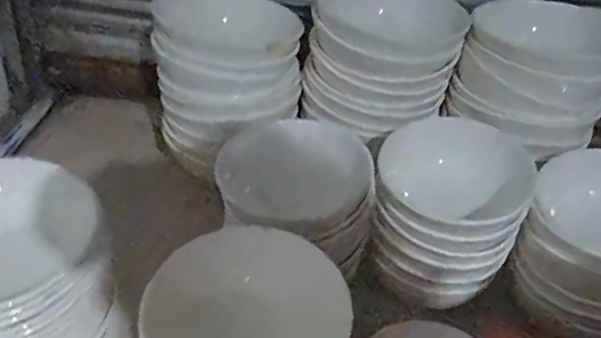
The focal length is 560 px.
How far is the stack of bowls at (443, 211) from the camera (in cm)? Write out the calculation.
Opposite edges: (451, 117), (451, 307)
Actual size ≈ 20.1 cm
Size in the image = 307 − 117 = 190 px
Distance = focal length × actual size / size in the image = 560 × 20.1 / 190 = 59.2 cm
